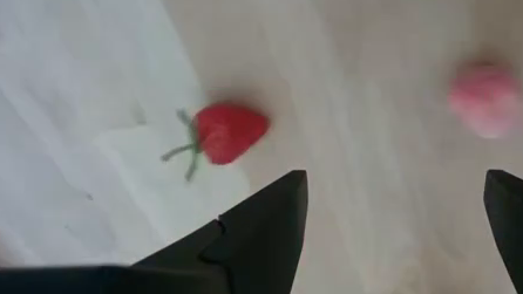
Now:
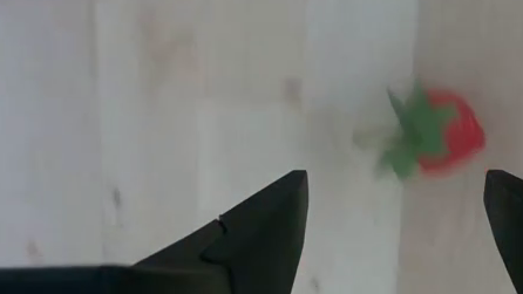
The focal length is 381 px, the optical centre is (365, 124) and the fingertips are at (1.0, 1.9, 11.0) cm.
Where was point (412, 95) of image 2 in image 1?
[198, 111]
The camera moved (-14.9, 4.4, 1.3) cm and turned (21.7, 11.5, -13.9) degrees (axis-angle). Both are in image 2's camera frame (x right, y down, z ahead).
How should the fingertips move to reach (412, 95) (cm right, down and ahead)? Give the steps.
In image 1: (198, 111)
Lens distortion: small
With the camera's turn undone = (198, 111) rotated by (-21.7, -11.5, 13.9) degrees = (77, 209)
Shift in x = 77 - 412 = -335 px
Pixels from centre = 77 - 365 = -288 px
Depth = (focal length × move right - pixels from centre × move ahead) / shift = (381 × (-14.9) - (-288) × 1.3) / (-335) = (-5676.9 - (-374.4)) / (-335) = -5302.5 / (-335) = 15.8 cm
Right of the camera = (x - centre x) × depth / focal length = (412 - 365) × 15.8 / 381 = 1.9 cm
Down from the camera = (y - centre y) × depth / focal length = (95 - 124) × 15.8 / 381 = -1.2 cm
From the fingertips = (right, down, depth) - fingertips = (1.9, -1.2, 15.8) - (1.0, 1.9, 11.0) = (0.9, -3.1, 4.8) cm
Between the fingers? no
